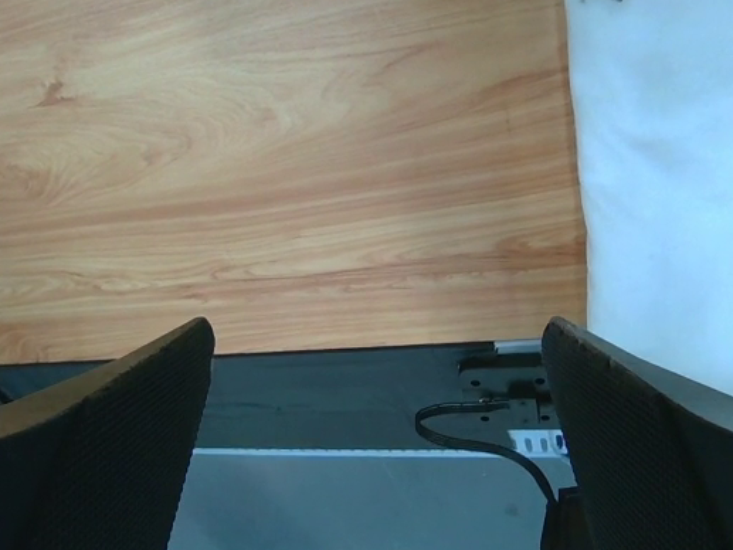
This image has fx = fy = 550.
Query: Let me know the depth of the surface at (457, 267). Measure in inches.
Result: roughly 11.9 inches
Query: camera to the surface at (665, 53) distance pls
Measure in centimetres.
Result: roughly 17.7 centimetres
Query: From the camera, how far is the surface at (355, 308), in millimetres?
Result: roughly 342 millimetres
